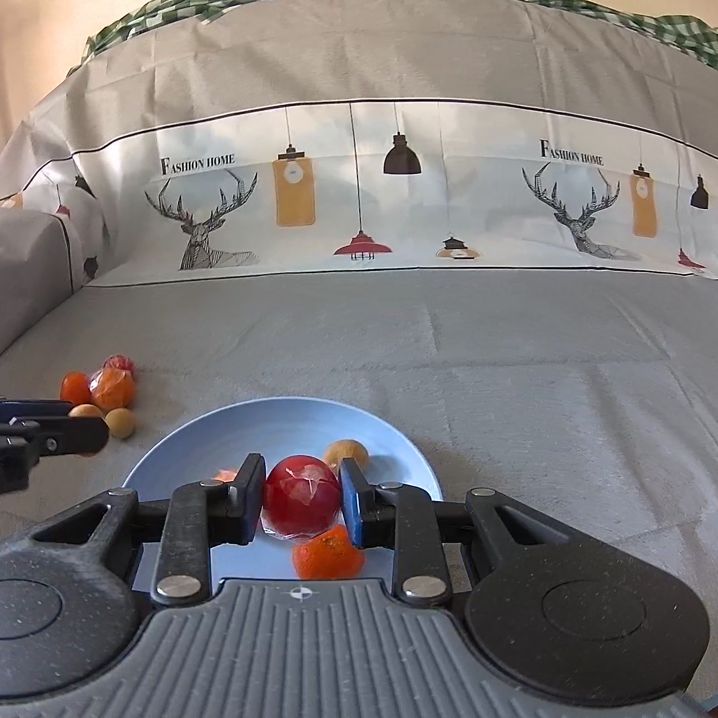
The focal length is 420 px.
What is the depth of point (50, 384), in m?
0.398
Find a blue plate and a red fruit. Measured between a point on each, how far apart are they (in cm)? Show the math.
Blue plate: at (277, 427), depth ≈ 30.2 cm
Red fruit: at (301, 490), depth ≈ 12.3 cm
Difference across the image ≈ 1.9 cm
Depth difference = 30.2 - 12.3 = 17.9 cm
Total distance = √(difference across the image² + depth difference²) = √(1.9² + 17.9²) = 18.0 cm
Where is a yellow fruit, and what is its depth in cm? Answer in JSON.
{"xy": [119, 420], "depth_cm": 31.7}
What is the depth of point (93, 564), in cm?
5.9
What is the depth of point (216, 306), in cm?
49.5
